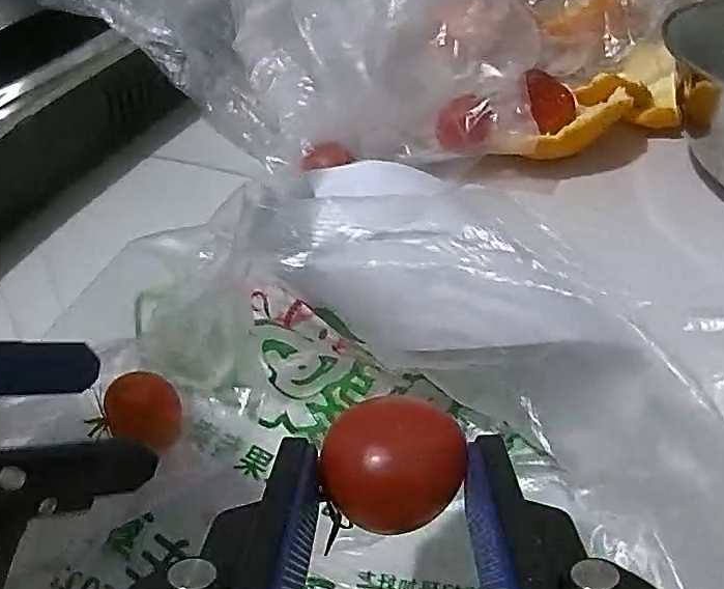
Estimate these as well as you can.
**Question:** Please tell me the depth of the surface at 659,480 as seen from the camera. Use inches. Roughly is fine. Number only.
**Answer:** 5

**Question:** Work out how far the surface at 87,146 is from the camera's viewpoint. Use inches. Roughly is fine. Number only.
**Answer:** 17

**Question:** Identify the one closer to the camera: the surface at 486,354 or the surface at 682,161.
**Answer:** surface at 486,354

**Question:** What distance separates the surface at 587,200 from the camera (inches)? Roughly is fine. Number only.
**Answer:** 11

